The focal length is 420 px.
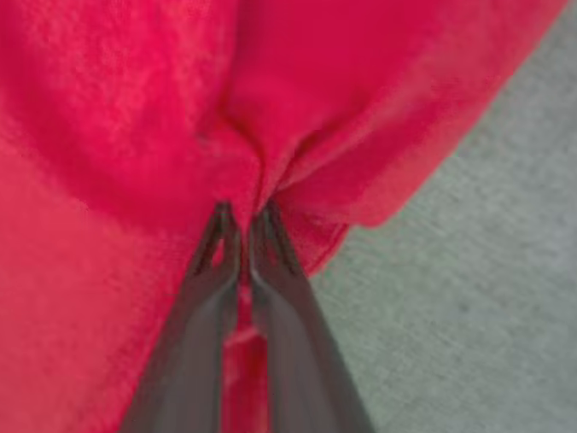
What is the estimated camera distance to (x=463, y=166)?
10.1 centimetres

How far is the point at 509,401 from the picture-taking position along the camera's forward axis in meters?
0.125

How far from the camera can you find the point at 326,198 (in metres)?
0.098

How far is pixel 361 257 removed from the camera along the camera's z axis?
0.106m

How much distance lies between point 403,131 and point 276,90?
0.097 feet

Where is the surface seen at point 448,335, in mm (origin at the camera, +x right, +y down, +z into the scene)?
(41, 31, 115)

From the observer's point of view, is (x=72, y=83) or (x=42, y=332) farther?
(x=42, y=332)

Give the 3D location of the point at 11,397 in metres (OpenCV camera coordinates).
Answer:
(-0.097, 0.064, 0.137)

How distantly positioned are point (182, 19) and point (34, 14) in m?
0.040

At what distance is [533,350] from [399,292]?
42 mm

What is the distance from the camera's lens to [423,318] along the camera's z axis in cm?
11.3

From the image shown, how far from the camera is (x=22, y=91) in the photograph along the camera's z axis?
98mm

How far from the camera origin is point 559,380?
124 mm

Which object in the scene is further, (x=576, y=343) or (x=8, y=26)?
(x=576, y=343)

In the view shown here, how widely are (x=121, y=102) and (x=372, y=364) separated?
3.71 inches

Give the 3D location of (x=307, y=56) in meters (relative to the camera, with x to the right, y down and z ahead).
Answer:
(0.004, -0.036, 0.092)

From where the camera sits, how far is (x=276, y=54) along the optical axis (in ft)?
0.303

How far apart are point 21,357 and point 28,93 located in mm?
87

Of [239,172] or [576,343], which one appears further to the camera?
[576,343]

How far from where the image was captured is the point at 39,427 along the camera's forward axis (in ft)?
0.455

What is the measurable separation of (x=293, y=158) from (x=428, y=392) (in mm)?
76
